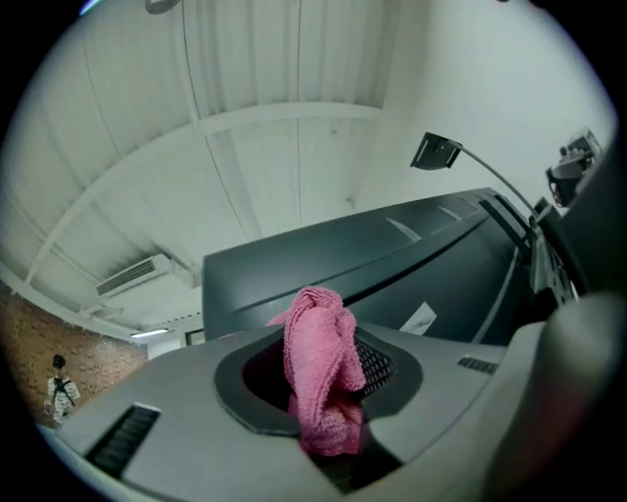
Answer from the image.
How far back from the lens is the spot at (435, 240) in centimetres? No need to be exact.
16 cm
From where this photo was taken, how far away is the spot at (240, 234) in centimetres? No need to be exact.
166 cm
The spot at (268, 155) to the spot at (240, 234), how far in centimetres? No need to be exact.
97 cm
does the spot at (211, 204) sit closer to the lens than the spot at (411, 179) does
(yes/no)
no
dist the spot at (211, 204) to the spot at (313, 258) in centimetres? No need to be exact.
152 cm
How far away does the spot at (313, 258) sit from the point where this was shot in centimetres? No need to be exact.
16 cm
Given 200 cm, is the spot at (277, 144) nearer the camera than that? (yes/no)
yes
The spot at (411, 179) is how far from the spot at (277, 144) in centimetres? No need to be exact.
117 cm
